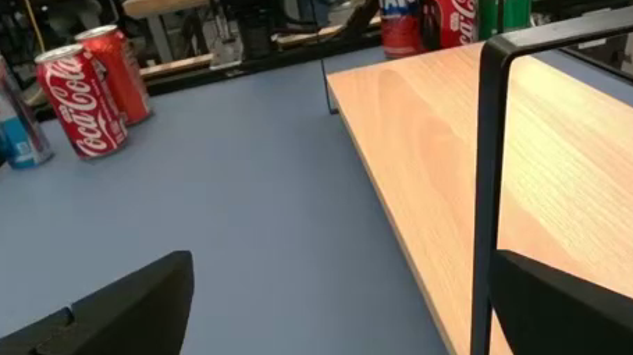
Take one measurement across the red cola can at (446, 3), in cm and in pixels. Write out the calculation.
Real size: about 6.1 cm
Endpoints: (420, 4), (475, 2)
Size in pixels = sqrt((475 - 420)^2 + (4 - 2)^2) = 55 px
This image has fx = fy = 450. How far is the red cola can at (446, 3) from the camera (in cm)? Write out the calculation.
Depth = focal length * real size / size in pixels = 450 * 6.1 / 55 = 49.9 cm
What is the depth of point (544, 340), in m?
0.086
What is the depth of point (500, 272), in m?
0.102
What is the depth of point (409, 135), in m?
0.358
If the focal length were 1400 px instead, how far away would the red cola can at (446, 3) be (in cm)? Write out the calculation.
Depth = focal length * real size / size in pixels = 1400 * 6.1 / 55 = 155.3 cm
